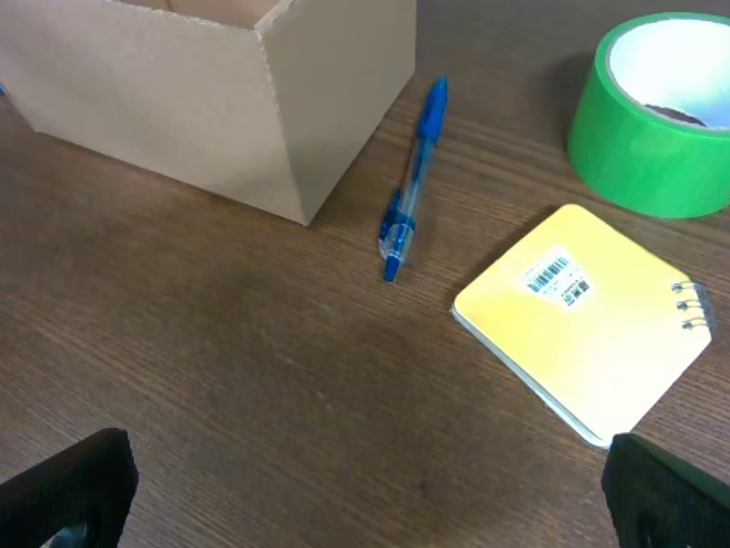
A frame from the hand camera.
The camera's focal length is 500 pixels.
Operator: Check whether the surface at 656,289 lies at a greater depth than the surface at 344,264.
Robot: nope
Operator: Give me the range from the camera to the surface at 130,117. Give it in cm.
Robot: 23.3 cm
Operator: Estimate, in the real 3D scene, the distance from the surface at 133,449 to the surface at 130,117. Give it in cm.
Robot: 14.9 cm
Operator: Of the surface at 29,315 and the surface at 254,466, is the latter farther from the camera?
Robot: nope
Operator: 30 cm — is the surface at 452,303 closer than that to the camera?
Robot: yep
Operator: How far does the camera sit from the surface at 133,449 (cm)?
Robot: 19.3 cm
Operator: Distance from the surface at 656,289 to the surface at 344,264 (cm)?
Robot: 13.3 cm
